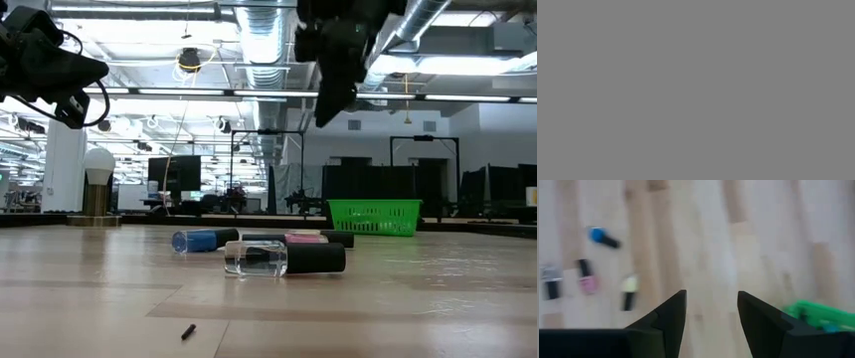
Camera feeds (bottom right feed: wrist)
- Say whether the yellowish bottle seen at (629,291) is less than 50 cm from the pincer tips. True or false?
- True.
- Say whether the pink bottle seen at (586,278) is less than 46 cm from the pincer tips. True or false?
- True.
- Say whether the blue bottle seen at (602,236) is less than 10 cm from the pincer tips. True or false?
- False.
